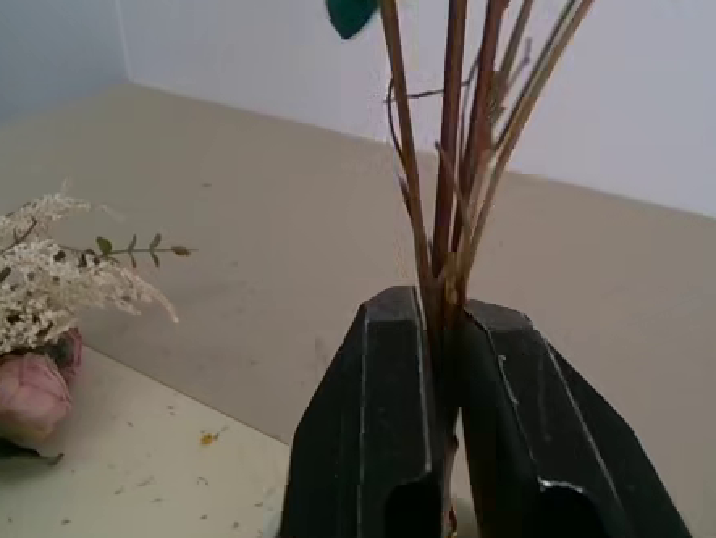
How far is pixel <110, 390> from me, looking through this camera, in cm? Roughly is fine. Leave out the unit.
38
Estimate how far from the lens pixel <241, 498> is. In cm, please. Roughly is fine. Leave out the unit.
31
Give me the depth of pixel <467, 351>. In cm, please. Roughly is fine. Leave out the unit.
8
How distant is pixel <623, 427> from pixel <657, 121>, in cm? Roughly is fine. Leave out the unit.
54
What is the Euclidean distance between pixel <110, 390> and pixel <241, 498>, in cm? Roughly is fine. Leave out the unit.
12
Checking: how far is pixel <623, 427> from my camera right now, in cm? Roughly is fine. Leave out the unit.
7
